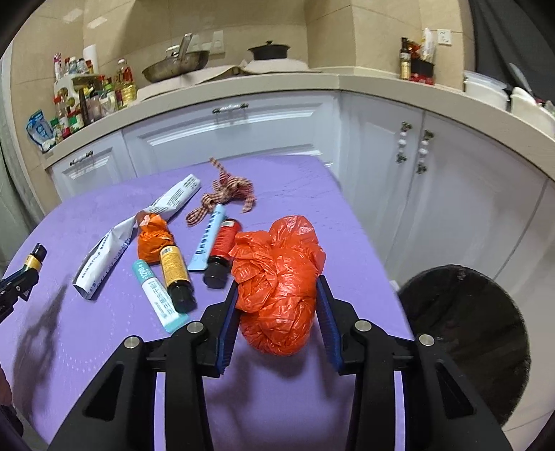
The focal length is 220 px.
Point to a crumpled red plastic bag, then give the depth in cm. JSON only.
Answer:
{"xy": [279, 270], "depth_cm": 10.8}

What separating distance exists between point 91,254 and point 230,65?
2.408 ft

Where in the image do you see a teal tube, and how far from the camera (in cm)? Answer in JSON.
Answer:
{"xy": [157, 295], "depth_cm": 16.8}

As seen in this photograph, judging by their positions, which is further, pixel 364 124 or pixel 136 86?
pixel 136 86

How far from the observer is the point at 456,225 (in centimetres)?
39.1

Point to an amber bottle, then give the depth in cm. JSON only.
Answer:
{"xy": [175, 273], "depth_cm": 17.2}

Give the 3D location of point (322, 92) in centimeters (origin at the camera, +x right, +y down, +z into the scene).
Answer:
(16.3, -49.1, 68.9)

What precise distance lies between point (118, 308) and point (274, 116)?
739mm

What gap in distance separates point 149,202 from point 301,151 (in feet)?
2.10

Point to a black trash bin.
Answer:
(464, 334)

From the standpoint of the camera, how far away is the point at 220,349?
0.222 feet

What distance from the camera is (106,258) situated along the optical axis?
192 mm

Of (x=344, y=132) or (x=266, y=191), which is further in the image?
(x=344, y=132)

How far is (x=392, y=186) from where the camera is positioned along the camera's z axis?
23.80 inches

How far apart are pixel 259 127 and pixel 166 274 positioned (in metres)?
0.67

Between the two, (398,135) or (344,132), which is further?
(344,132)

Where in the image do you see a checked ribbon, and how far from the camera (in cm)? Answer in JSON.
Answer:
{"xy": [229, 195], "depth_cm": 28.4}

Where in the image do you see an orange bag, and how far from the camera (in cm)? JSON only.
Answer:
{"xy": [152, 237], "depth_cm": 19.5}

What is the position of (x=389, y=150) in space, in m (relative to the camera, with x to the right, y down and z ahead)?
(0.333, -0.225, 0.569)

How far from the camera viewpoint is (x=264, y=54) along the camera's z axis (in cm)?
75.7

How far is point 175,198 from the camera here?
0.28m

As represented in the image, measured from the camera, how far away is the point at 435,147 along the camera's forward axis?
0.40 meters

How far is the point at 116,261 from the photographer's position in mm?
217
